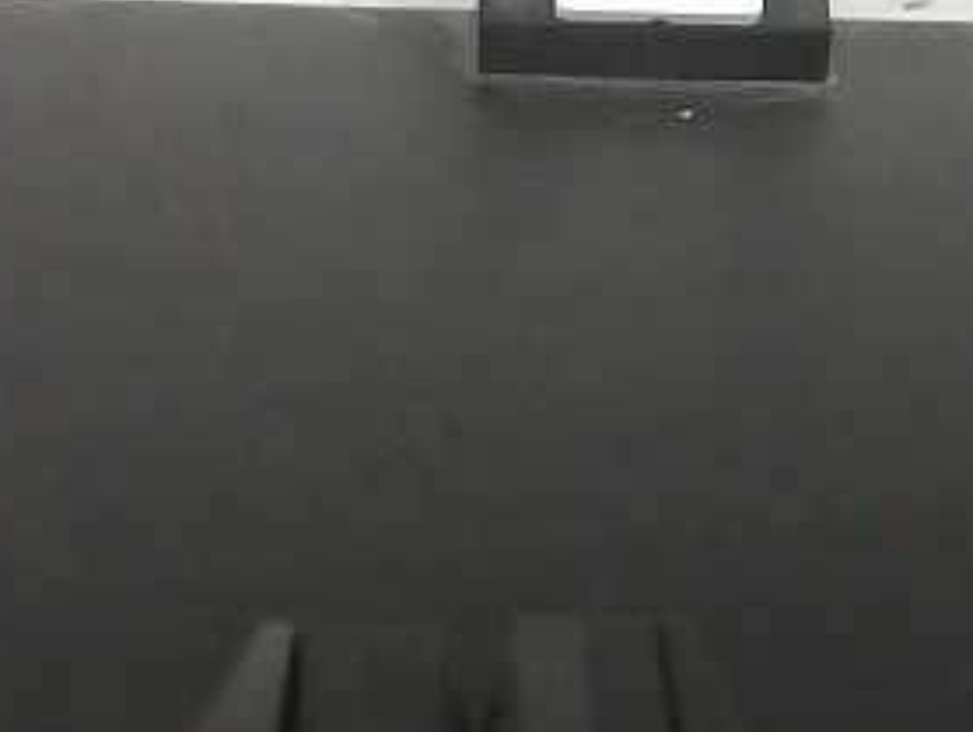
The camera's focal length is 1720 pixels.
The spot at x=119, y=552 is 0.0 cm above the table.
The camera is 24.5 cm above the table.
